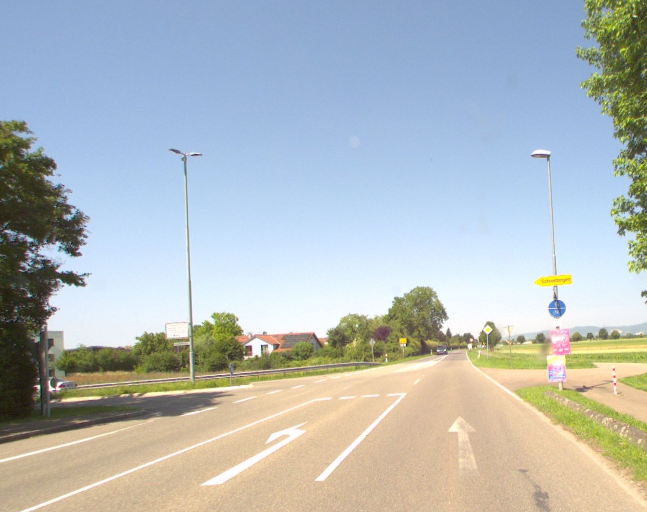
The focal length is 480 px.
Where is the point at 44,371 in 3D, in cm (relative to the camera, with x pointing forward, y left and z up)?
(1761, 838, -375)

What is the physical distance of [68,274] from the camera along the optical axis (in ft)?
72.8

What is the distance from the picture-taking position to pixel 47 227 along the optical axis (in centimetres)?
1925

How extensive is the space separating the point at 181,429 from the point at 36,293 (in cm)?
1009

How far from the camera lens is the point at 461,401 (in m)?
12.0

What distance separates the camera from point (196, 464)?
727 centimetres

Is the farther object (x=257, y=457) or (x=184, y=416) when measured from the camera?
(x=184, y=416)

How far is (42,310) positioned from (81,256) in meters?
4.31

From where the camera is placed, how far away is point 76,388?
1207 inches

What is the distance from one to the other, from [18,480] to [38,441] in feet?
17.3

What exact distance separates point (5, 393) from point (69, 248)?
23.3ft

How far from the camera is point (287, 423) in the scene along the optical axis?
34.7 feet

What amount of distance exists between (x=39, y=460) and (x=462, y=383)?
13279mm

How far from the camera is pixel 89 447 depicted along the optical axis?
10.6m

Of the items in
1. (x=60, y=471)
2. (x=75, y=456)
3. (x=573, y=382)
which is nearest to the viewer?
(x=60, y=471)

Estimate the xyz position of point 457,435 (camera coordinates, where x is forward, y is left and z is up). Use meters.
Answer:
(7.36, -2.18, -2.86)

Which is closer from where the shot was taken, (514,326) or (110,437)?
(110,437)

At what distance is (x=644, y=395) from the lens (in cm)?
1323

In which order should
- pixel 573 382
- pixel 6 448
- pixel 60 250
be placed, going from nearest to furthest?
1. pixel 6 448
2. pixel 573 382
3. pixel 60 250

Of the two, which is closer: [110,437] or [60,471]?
[60,471]

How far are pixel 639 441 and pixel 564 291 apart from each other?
984 cm

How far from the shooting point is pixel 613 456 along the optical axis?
502 centimetres

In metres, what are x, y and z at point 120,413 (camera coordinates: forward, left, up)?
(16.88, 6.14, -5.01)
